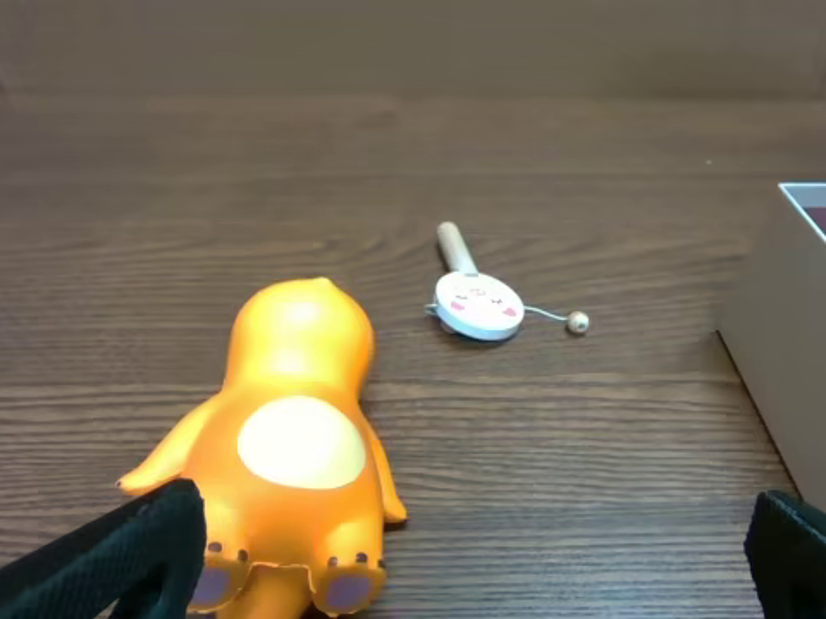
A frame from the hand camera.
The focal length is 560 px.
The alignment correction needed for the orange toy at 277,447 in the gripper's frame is 0.060m left and 0.038m down.
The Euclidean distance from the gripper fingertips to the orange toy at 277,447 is 0.093m.
